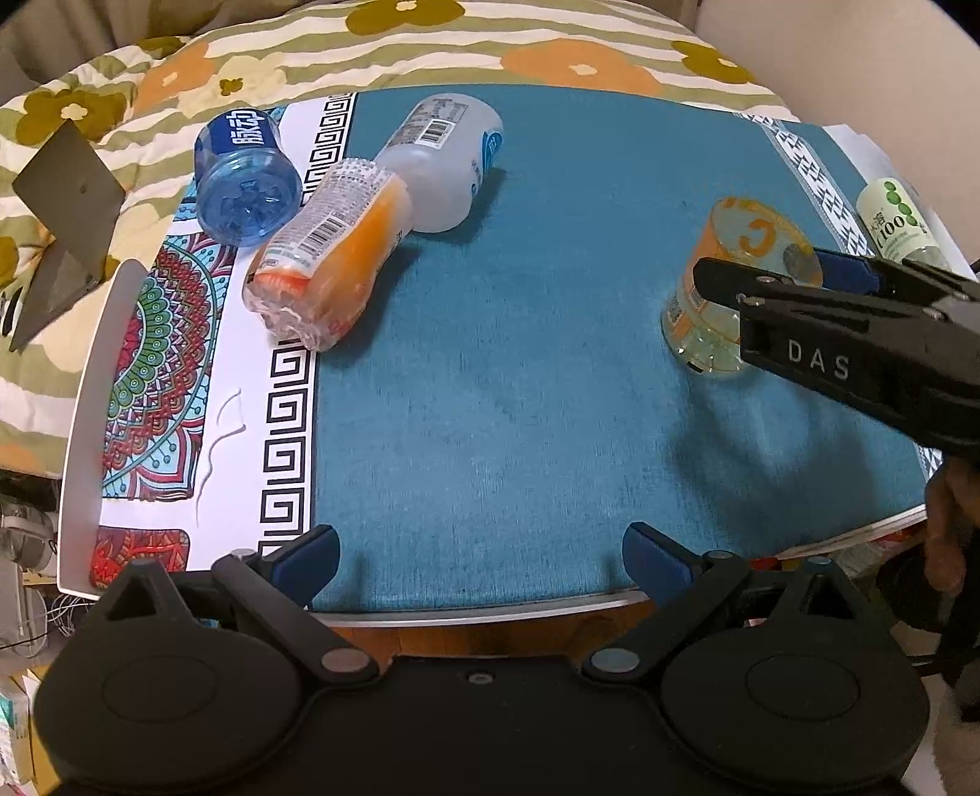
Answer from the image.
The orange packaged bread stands 6.0 centimetres high.
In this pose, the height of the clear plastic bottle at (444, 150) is 5.9 centimetres.
